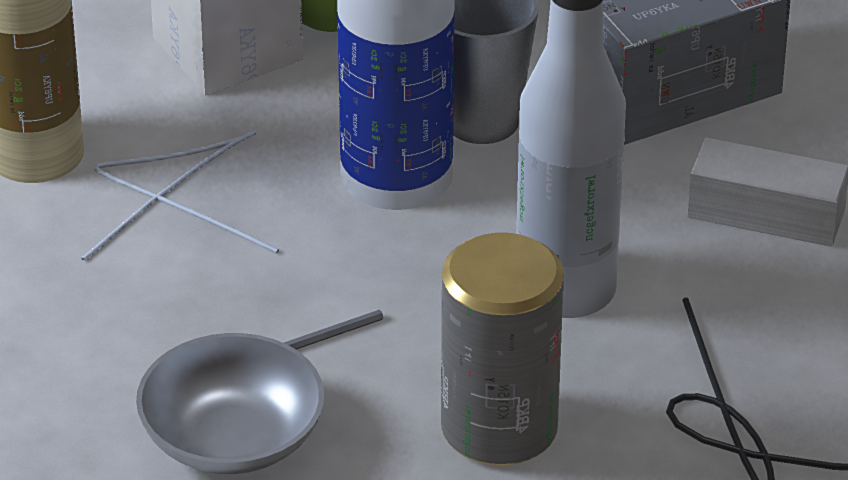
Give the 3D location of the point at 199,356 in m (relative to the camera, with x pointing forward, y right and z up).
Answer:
(1.917, -0.128, -0.066)

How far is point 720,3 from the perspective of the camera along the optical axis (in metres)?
2.077

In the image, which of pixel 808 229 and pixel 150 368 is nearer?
pixel 150 368

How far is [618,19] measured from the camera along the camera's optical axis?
206.4 cm

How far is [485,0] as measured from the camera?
2087 mm

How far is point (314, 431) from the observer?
74.89 inches

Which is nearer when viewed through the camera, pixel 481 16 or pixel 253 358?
pixel 253 358

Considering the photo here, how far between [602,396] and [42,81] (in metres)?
0.390

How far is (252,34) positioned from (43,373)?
29.7 centimetres

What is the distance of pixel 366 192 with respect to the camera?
80.52 inches

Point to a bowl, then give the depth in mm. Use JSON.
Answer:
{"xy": [230, 402], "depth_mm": 1914}

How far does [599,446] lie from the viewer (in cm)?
189.3

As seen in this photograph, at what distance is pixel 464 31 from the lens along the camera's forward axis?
2097 mm

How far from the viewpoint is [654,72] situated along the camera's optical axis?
206.7cm

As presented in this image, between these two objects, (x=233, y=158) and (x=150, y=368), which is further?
(x=233, y=158)

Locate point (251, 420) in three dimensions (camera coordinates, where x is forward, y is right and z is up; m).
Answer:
(1.903, -0.097, -0.102)

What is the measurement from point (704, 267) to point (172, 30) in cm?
38.3

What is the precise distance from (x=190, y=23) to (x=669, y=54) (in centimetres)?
30.1
